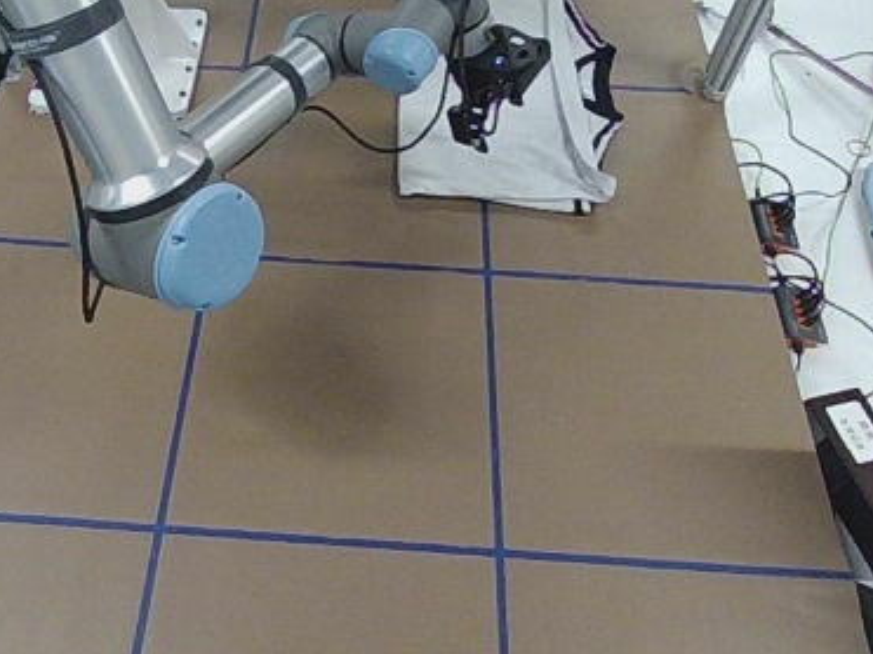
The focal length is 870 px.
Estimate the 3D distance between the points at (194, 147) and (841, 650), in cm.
87.3
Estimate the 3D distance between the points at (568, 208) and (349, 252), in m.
0.340
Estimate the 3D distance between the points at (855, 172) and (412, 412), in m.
0.948
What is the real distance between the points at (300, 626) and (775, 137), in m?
1.197
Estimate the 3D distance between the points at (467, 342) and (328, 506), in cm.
29.6
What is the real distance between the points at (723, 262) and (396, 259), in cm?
46.9
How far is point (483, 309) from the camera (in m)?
1.197
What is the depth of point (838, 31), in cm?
170.4
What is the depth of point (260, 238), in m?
0.799
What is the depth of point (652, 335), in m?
1.182
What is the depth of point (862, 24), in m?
1.716
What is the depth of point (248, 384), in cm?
113.1
